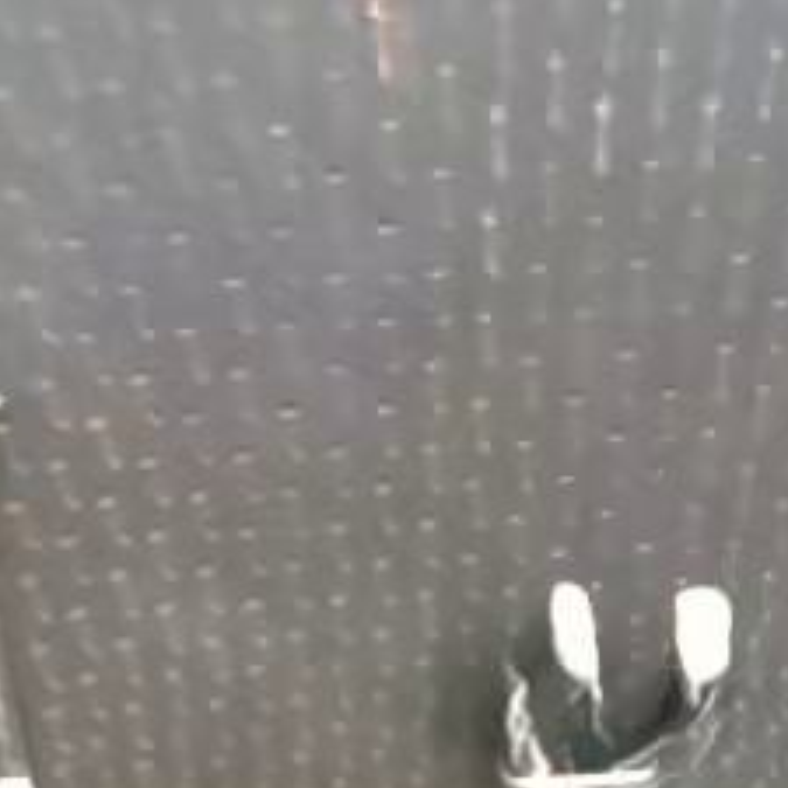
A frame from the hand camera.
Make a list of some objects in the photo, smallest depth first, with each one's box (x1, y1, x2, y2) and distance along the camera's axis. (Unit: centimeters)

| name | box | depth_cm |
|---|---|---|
| white plastic piece | [672, 585, 732, 704] | 27.3 |
| white plastic piece | [550, 581, 602, 697] | 33.8 |

